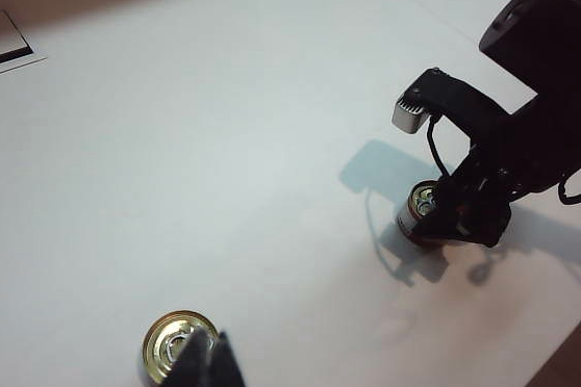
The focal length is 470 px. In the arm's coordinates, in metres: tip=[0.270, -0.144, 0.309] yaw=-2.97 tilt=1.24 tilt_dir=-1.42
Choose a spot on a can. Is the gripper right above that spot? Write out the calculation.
Can: pixel (170, 331)
Going straight down, the gripper lands: below the picture
Offset right in the picture ≈ -0.035 m
Offset up in the picture ≈ 0.096 m
Picture right, in the arm's axes = (cos(yaw), sin(yaw)) = (cos(-2.97), sin(-2.97)) = (-0.985, -0.171)
Picture up, in the arm's axes = (-sin(yaw), cos(yaw)) = (0.171, -0.985)
Move = offset right · picture right + offset up · picture up = -0.035 · (-0.985, -0.171) + 0.096 · (0.171, -0.985) = (0.051, -0.089) m
Goal = tip + move = (0.270, -0.144) + (0.051, -0.089) = (0.321, -0.233) m
Distance to move = √(0.051² + (-0.089)²) = 0.103 m
Lined up (within 0.02 m)? 0.103 ≥ 0.02, so no
